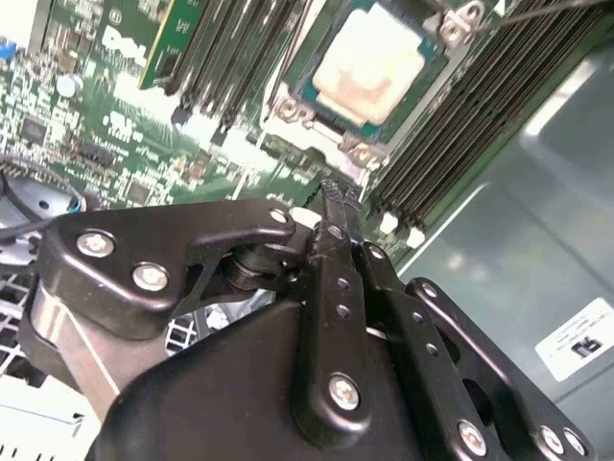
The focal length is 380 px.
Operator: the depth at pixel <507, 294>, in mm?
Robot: 172 mm or so.
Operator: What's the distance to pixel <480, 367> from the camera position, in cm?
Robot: It's 9.9 cm away.
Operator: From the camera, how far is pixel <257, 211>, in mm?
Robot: That's 114 mm.
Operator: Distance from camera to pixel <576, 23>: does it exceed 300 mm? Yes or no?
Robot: No.
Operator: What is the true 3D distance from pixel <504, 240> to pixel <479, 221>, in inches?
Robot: Estimated: 0.9 in.
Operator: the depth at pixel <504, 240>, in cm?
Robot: 18.7 cm from the camera.
